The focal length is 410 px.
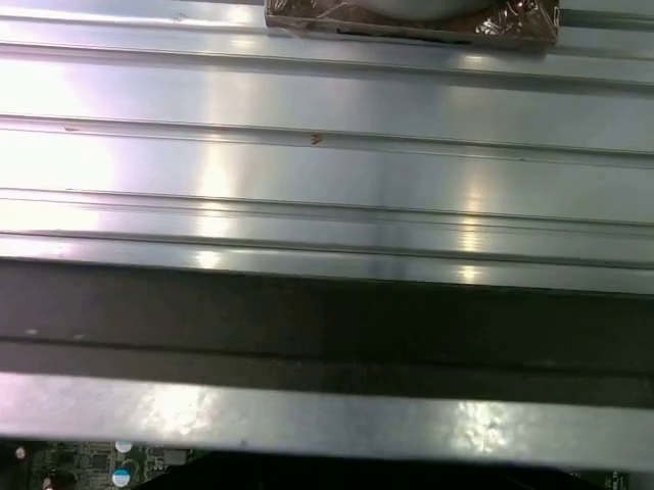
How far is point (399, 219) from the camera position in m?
0.226

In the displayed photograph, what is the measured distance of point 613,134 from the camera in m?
0.223

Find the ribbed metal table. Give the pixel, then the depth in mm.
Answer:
(327,153), 225 mm

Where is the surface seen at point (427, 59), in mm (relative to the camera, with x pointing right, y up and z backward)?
(57, 105, -223)

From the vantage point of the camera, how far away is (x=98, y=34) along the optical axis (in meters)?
0.222

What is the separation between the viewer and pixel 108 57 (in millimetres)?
221

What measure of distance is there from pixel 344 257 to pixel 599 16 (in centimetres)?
19.5

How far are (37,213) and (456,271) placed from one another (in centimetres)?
23.3

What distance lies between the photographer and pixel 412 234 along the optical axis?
0.741 feet

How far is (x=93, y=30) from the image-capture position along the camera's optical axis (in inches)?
8.74

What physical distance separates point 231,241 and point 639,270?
23.1 centimetres

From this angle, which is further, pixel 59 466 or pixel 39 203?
pixel 39 203

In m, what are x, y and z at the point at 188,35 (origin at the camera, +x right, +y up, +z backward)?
(-0.075, 0.119, -0.223)

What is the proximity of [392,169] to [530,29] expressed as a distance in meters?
0.103

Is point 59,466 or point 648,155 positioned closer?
point 59,466

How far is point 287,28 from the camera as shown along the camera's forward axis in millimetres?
222

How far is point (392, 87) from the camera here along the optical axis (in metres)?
0.223
